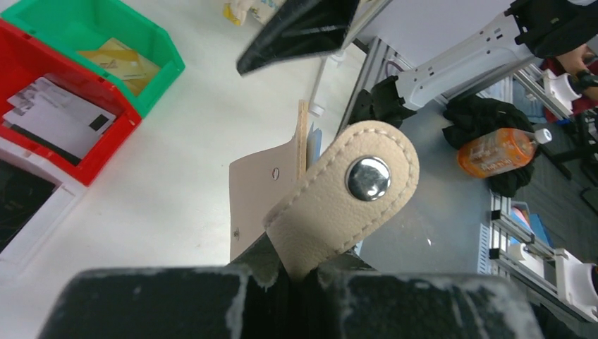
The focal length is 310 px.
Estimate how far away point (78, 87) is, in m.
0.412
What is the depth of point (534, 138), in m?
0.707
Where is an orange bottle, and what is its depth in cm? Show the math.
Pixel: (501, 151)
Edges: (499, 129), (511, 169)
Size in the image = √((511 - 499)² + (169 - 129)²) = 42 px
Actual size ≈ 10.3 cm
Depth = focal length · actual size / size in the image = 310 · 10.3 / 42 = 76.0 cm
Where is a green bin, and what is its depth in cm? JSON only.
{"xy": [73, 25], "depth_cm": 46.5}
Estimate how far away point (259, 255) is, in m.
0.085
